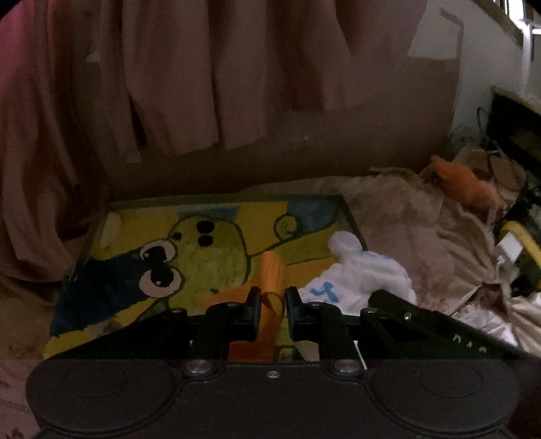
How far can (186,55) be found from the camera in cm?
21.3

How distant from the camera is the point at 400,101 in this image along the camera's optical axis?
0.40m

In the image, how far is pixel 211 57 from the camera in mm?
228

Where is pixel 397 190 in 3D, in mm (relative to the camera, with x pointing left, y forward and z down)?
(-195, 360, -63)

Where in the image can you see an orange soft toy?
(270,276)

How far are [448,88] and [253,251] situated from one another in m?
0.57

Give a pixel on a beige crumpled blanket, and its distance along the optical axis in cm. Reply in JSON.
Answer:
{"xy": [405, 216], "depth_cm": 34.2}

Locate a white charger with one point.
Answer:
(509, 250)

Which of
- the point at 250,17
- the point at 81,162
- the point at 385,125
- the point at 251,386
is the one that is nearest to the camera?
the point at 251,386

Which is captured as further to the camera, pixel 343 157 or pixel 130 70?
pixel 343 157

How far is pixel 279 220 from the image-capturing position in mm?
340

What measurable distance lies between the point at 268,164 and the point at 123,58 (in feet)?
0.86

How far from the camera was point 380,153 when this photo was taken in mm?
443

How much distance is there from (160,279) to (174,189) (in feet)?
0.51

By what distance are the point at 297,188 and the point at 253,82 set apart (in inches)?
6.55

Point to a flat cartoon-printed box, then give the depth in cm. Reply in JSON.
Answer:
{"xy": [202, 250], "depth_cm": 30.8}

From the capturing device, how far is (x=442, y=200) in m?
0.38

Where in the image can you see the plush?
(365, 274)

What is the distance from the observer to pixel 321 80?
292 millimetres

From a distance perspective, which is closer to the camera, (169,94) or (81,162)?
(169,94)

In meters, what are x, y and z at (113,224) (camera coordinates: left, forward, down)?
(0.230, 0.312, -0.009)

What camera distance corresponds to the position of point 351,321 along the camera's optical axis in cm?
9.1
